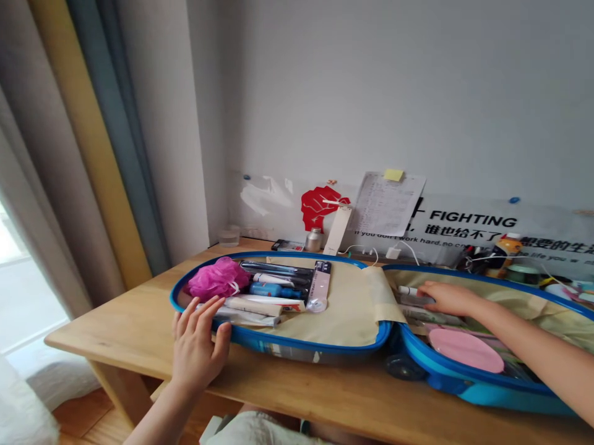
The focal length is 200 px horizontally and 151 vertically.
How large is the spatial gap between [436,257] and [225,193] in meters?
0.922

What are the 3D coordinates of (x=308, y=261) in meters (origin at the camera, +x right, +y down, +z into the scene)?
(0.033, 0.147, 0.546)

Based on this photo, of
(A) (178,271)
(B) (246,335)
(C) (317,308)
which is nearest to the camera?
(B) (246,335)

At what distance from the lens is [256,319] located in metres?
0.331

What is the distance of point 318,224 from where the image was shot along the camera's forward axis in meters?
0.825

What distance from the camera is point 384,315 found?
0.317 meters

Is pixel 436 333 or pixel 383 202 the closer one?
pixel 436 333

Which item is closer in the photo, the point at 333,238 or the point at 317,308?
the point at 317,308

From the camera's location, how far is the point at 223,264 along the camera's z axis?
0.446 metres

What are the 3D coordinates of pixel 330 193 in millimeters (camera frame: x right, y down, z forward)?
(132, -151, 758)

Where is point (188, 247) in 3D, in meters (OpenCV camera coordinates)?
(-0.429, 0.131, 0.790)

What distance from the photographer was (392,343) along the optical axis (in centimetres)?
33.1

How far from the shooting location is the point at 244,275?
46.7cm

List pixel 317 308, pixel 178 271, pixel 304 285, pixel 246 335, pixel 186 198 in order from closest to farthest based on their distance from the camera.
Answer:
pixel 246 335
pixel 317 308
pixel 304 285
pixel 178 271
pixel 186 198

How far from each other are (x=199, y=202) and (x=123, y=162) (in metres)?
0.234

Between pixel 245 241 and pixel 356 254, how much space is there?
50.0 cm

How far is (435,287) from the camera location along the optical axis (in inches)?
15.82

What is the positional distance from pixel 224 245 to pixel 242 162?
19.00 inches

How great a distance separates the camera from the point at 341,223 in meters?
0.747

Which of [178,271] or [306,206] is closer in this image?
[178,271]

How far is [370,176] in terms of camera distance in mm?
679

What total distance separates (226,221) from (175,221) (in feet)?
0.613

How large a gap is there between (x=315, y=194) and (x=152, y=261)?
2.312ft
